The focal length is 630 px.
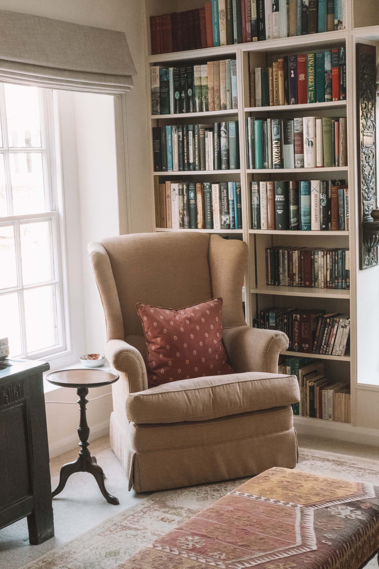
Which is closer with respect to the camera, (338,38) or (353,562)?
(353,562)

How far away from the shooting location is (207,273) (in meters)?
3.43

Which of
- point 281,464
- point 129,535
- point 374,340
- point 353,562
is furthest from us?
point 374,340

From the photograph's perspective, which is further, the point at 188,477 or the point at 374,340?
the point at 374,340

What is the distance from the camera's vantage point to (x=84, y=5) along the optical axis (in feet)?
10.7

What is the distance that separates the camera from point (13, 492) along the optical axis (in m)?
2.30

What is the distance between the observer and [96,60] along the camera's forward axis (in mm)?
3238

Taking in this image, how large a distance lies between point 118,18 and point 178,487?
250 cm

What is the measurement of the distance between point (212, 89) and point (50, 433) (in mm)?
2082

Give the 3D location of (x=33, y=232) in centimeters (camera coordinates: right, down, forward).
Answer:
(-84, -28, 336)

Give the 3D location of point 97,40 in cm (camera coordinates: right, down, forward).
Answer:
(-48, -128, 327)

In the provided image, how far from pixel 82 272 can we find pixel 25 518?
147 centimetres

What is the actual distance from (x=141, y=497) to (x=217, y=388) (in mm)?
587

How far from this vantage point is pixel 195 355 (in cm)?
300

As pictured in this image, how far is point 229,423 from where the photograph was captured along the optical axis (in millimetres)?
2789

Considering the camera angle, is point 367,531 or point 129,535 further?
point 129,535

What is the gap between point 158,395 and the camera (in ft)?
8.80

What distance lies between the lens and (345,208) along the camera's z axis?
3.25m

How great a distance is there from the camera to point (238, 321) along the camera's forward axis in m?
3.32

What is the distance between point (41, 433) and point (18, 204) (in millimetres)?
1344

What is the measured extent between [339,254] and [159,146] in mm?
1242

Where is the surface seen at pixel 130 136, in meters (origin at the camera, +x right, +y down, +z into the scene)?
(-0.34, -0.85, 3.60)

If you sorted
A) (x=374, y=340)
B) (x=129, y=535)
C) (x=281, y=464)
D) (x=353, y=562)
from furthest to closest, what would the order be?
(x=374, y=340), (x=281, y=464), (x=129, y=535), (x=353, y=562)
